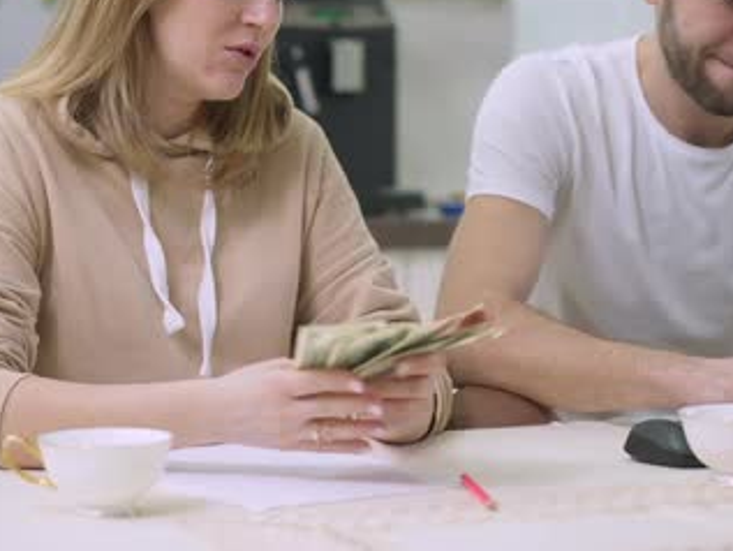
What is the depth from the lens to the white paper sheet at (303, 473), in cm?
155.5
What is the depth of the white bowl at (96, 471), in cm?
137.8
